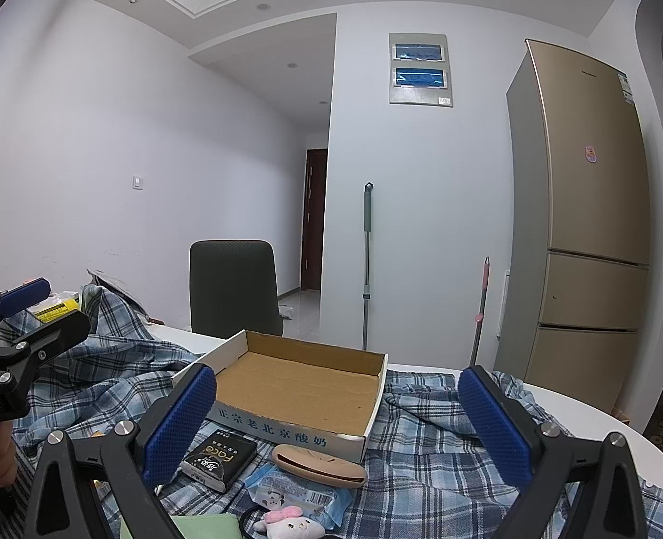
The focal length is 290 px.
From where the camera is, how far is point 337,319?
151.7 centimetres

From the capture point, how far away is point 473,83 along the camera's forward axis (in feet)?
3.772

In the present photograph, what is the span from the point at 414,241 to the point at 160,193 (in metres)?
1.762

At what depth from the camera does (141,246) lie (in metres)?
1.697

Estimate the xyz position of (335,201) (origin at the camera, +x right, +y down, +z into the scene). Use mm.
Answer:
(21, -348, 1459)

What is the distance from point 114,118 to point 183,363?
183.0cm

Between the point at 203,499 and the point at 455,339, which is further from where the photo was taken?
the point at 455,339

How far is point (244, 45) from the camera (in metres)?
1.692

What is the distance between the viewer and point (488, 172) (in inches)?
47.32

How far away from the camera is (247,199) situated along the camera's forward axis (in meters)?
2.920

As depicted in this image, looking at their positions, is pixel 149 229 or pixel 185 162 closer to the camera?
pixel 149 229

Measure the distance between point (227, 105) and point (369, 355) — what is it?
9.085 feet

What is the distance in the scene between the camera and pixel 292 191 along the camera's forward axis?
393.8 centimetres

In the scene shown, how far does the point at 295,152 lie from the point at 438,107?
9.722 ft

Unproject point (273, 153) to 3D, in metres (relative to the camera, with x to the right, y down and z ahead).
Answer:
(-0.713, -1.422, 3.304)

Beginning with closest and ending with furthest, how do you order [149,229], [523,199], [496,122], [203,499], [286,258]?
[203,499] < [523,199] < [496,122] < [149,229] < [286,258]

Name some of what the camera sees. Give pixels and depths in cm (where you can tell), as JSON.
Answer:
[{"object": "pink bow", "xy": [293, 511], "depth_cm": 15.4}, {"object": "black Face packet", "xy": [218, 457], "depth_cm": 20.4}, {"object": "empty cardboard box", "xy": [298, 387], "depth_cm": 37.9}, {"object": "beige case", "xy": [319, 460], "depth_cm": 18.6}, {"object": "blue tissue packet", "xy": [298, 488], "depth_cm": 17.4}, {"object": "white table", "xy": [585, 415]}]

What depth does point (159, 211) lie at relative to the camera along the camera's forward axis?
181.5cm
